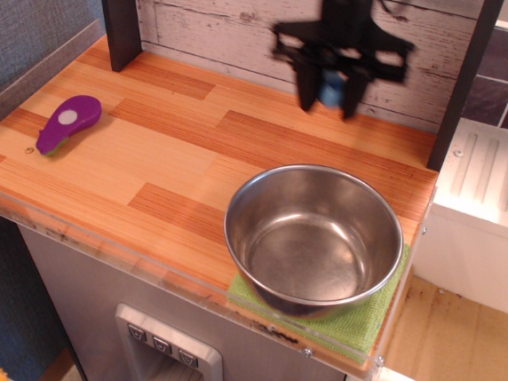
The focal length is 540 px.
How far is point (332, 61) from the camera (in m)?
0.399
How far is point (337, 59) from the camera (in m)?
0.397
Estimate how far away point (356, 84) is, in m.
0.393
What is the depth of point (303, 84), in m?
0.413
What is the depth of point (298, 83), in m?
0.414
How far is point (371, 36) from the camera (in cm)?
38.3
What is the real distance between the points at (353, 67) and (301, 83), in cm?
4.3
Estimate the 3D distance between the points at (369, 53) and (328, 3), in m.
0.051
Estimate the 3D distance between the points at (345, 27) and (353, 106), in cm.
6.5
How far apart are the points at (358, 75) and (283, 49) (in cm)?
6.1
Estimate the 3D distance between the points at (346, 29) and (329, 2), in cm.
2.3
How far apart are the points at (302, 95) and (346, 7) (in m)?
0.083
